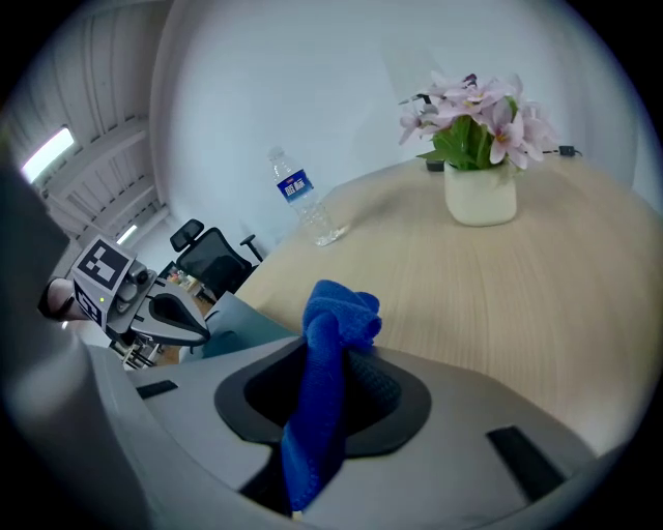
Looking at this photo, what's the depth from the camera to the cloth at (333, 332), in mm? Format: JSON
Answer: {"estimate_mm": 92}
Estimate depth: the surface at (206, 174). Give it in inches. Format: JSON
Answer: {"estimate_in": 47.1}
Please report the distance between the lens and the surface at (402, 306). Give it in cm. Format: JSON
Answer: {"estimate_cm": 15.7}
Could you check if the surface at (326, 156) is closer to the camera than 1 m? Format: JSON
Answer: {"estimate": true}
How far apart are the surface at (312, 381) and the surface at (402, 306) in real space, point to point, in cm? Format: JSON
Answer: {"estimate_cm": 12.2}
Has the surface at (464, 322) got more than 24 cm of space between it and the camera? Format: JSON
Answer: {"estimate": false}
